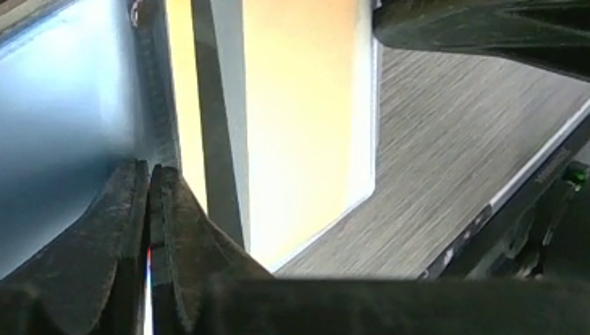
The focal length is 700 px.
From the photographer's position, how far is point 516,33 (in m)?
0.160

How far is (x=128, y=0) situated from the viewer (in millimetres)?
127

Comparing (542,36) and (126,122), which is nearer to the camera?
(126,122)

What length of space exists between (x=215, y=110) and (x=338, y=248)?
116mm

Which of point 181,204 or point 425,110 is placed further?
point 425,110

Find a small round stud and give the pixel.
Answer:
(139, 12)

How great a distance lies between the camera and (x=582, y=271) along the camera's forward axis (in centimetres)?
38.1

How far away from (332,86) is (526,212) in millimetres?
230

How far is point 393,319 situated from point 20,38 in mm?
97

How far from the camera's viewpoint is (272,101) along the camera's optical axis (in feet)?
0.513

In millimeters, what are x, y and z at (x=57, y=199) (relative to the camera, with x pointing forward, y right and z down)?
(129, -45, 6)

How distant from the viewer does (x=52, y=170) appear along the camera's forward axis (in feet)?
0.412

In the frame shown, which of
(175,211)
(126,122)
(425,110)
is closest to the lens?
(175,211)

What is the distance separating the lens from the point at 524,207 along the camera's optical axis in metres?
0.372

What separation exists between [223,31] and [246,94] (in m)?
0.017

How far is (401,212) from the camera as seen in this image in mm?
279

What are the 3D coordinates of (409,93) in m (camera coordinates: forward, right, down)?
(0.245, 0.037, -0.026)

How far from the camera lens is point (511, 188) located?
0.374 m
